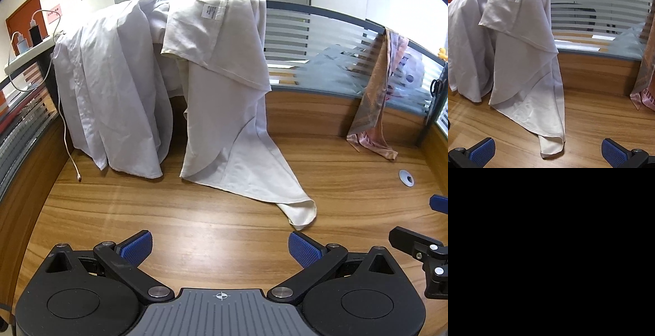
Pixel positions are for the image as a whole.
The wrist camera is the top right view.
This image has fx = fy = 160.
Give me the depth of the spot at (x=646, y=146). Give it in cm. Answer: 36.1 cm or so.
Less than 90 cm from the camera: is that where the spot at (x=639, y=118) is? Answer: Yes.
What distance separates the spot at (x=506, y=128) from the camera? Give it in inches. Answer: Roughly 17.4 in.
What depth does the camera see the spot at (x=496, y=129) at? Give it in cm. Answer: It's roughly 44.0 cm from the lens.
